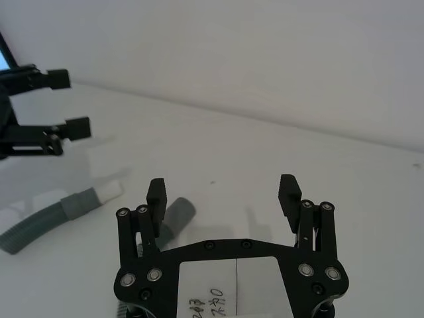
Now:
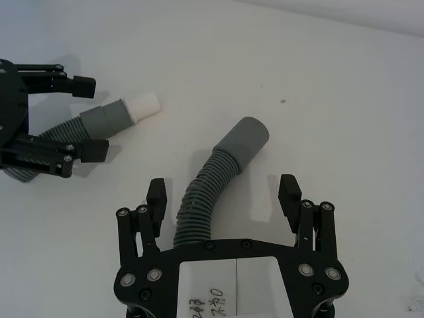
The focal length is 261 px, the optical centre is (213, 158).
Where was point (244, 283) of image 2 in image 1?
on the gripper
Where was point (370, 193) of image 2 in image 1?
hidden
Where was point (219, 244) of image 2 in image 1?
on the gripper
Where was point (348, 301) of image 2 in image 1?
out of view
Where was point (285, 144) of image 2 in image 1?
[204, 221]
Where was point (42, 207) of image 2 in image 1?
[13, 275]
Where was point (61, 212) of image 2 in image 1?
[29, 279]
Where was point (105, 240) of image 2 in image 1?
[61, 298]
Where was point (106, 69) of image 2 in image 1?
[77, 165]
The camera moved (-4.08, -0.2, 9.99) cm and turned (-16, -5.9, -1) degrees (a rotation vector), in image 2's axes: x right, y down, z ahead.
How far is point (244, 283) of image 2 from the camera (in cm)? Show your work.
In image 1: it moves with the camera, so can't triangulate
Estimated depth ≈ 10.3 cm
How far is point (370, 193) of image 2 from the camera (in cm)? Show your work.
In image 1: hidden, so can't triangulate
Estimated depth ≈ 20.0 cm
